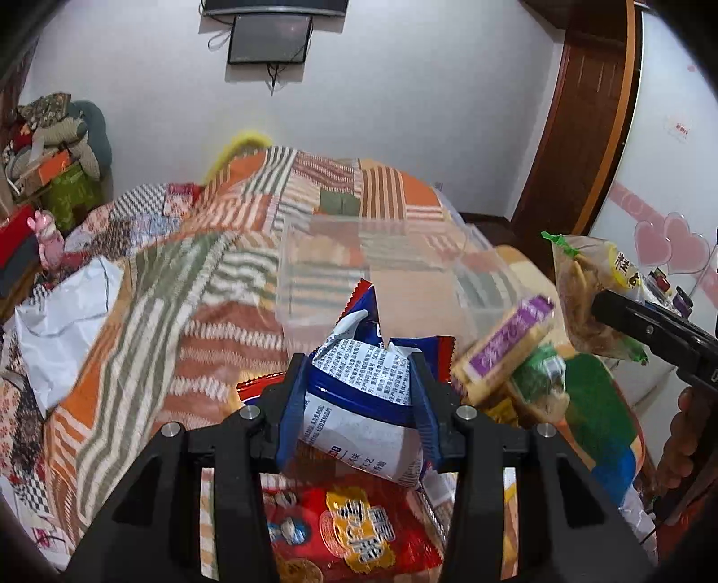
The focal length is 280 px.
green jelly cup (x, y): can't see any green jelly cup
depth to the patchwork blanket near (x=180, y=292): 27.7 centimeters
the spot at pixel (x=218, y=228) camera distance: 46.6 centimeters
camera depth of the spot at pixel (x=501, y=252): 45.5 centimeters
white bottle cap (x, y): not visible
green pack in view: true
